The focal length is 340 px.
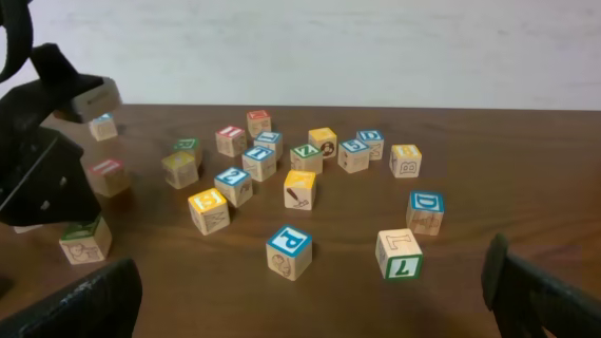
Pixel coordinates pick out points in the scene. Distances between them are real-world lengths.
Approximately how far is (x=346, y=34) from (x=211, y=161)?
0.295 metres

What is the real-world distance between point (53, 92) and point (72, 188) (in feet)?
0.246

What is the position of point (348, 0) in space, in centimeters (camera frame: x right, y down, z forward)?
(7.4, -25.9, 51.8)

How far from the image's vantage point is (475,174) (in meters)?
0.425

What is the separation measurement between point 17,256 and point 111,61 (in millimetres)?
383

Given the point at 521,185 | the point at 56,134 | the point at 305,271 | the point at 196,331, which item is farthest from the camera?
the point at 521,185

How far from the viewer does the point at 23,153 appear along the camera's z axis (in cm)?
23.4

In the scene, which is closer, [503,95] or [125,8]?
[125,8]

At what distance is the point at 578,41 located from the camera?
53.0cm

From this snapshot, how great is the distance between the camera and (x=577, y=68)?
0.552 meters

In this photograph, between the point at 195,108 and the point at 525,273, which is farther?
the point at 195,108

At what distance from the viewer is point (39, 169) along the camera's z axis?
230 millimetres

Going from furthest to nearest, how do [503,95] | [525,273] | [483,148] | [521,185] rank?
[503,95] → [483,148] → [521,185] → [525,273]

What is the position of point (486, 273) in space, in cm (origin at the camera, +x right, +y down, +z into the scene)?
(5.3, 2.9, 9.5)

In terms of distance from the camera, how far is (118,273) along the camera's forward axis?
8.6 centimetres

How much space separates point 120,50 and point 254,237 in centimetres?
44.5

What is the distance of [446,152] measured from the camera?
471 millimetres

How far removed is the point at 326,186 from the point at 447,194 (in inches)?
5.55

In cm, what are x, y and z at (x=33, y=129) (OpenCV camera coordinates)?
(-18.8, -2.8, 24.3)

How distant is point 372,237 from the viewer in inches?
13.26

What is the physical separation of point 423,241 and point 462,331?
0.094m

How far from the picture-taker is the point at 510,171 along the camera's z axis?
1.411 feet

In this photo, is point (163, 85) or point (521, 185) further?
point (163, 85)
